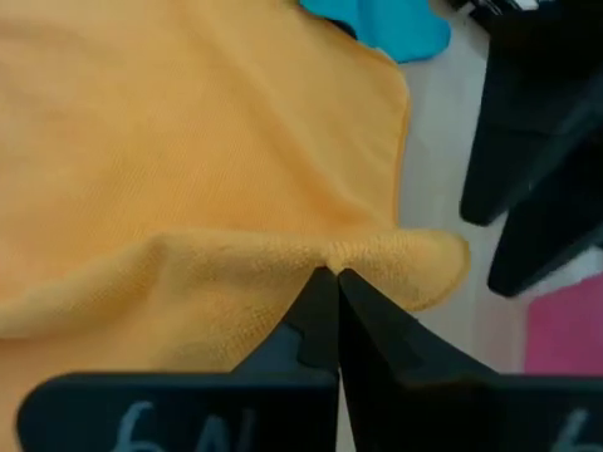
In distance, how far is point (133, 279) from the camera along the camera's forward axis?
0.172 metres

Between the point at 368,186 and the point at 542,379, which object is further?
the point at 368,186

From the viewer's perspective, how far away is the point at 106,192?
0.659 feet

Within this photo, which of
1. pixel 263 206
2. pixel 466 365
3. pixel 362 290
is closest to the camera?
pixel 466 365

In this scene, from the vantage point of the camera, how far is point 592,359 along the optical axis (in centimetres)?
30.9

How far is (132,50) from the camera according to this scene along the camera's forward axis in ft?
0.765

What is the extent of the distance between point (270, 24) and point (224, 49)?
0.054m

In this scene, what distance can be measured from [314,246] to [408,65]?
0.318 metres

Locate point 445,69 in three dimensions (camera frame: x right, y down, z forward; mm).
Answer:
(148, -161, 425)

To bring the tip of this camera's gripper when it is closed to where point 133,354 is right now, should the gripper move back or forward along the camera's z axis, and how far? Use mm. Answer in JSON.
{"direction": "forward", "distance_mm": 60}

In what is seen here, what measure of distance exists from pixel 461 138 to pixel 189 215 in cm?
29.2

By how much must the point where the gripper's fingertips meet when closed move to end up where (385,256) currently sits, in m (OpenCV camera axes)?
(0.021, -0.009, 0.026)

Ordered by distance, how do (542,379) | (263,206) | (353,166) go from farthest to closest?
(353,166), (263,206), (542,379)

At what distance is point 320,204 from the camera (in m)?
0.275

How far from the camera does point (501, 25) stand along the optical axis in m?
0.161

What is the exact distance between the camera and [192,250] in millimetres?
157

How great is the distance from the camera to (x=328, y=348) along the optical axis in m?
0.065

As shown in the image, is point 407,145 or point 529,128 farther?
point 407,145

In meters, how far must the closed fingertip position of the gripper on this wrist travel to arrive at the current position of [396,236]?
0.043

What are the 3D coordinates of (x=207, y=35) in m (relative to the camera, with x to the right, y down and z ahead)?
(-0.062, -0.126, 0.267)

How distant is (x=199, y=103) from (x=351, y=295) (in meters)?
0.198

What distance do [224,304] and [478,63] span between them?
44.7cm

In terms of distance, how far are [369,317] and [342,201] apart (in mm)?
210

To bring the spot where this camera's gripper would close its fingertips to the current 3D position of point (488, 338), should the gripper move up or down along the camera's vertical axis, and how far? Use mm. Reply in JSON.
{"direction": "down", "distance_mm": 71}

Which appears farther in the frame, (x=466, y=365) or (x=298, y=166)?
(x=298, y=166)

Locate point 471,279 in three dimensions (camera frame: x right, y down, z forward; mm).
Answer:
(141, 44, 342)

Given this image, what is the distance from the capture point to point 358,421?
0.258 ft
